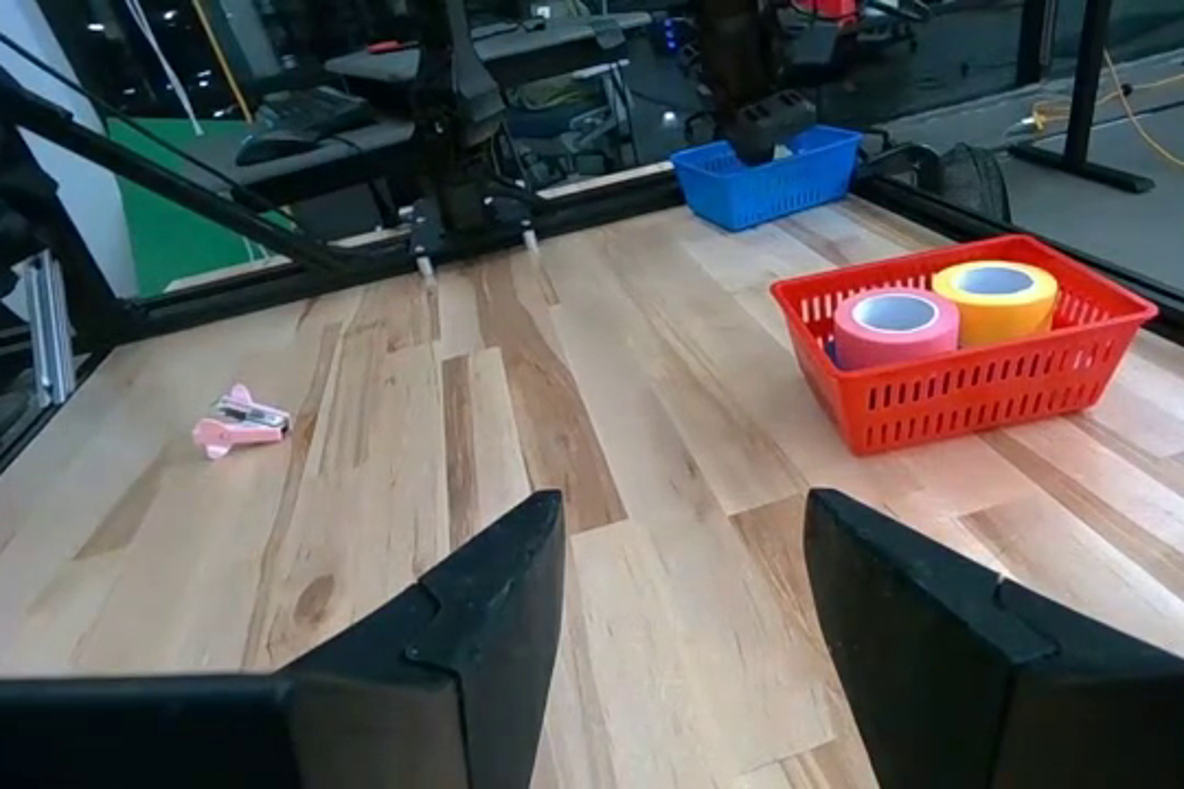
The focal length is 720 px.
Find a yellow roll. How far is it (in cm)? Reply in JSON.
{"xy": [1000, 292], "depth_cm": 37.4}
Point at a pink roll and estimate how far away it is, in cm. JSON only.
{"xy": [893, 325], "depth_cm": 36.4}
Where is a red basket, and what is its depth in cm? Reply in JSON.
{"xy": [904, 404], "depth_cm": 33.8}
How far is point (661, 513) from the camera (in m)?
0.345
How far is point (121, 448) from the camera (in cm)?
50.0
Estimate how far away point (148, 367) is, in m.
0.620
